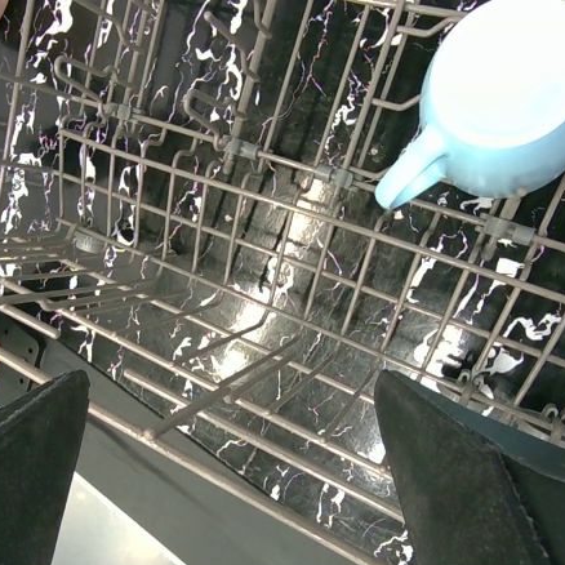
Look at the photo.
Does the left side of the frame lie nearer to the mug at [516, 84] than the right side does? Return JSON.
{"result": "no"}
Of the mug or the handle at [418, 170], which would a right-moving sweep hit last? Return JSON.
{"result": "the mug"}
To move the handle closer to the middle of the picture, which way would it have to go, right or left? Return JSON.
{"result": "left"}
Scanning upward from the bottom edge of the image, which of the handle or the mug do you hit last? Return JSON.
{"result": "the mug"}
